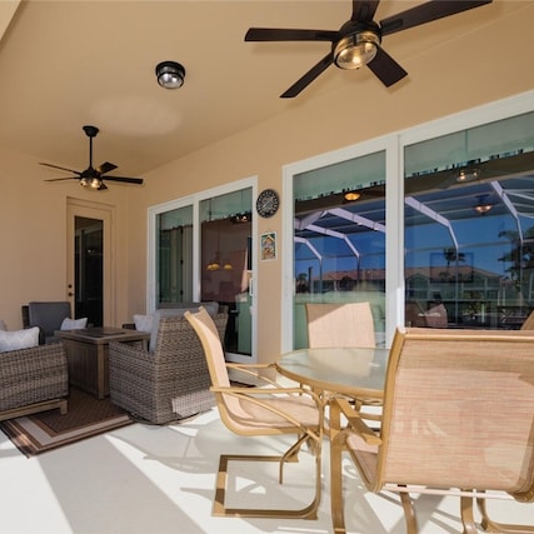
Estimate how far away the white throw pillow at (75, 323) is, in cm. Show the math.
Edges: (60, 324), (87, 324)
Physical size ≈ 32.5 cm
Size in pixels = 87 − 60 = 27 px
Focal length ≈ 350 px
Depth = focal length × physical size / size in pixels = 350 × 32.5 / 27 = 421.3 cm
